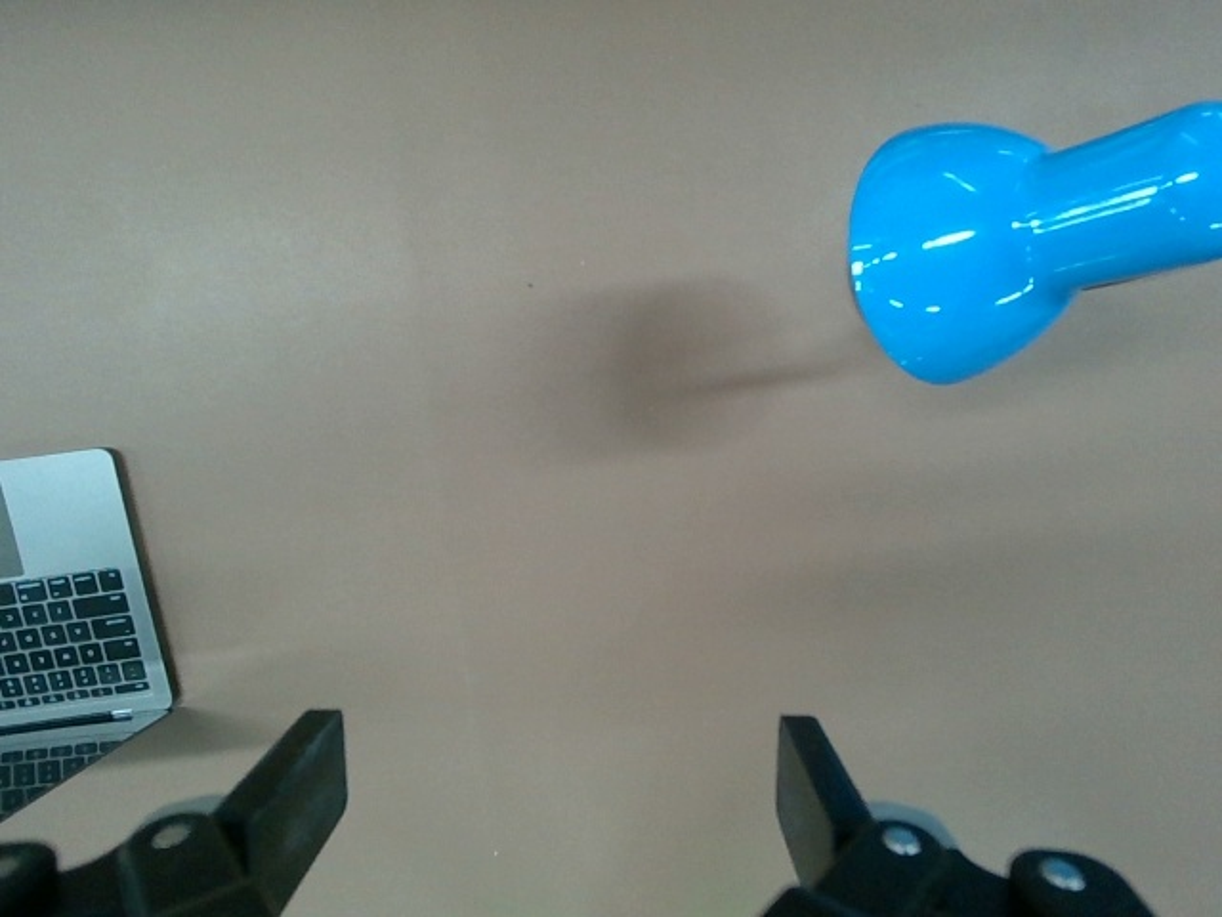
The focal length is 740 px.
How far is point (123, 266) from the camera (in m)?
0.54
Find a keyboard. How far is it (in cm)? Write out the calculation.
Pixel: (69, 644)
Endpoints: (57, 575), (75, 700)
Size in the image = √((75 − 57)² + (700 − 575)²) = 126 px
Real size ≈ 10.2 cm
Distance from the camera = focal length × real size ÷ size in the image = 740 × 10.2 ÷ 126 = 59.9 cm
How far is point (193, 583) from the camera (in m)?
0.57
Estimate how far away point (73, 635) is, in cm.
56.8
